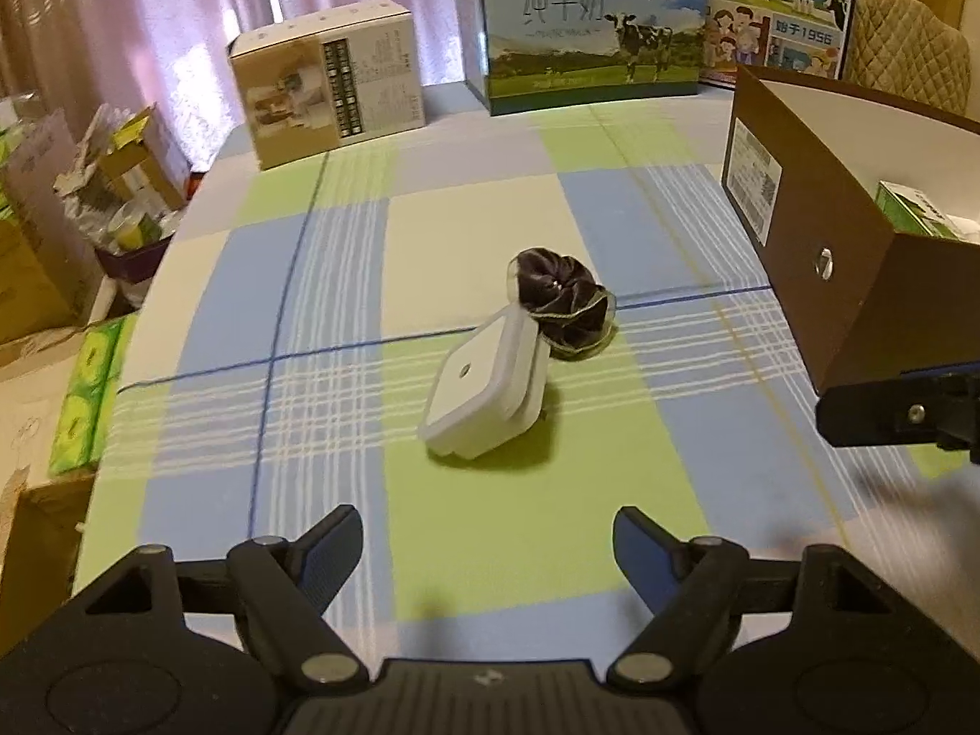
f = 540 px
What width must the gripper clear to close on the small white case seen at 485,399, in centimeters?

7.5 cm.

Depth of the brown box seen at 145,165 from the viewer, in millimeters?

799 mm.

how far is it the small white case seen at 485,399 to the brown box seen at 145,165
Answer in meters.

0.958 m.

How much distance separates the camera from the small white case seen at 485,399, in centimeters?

22.8 cm.

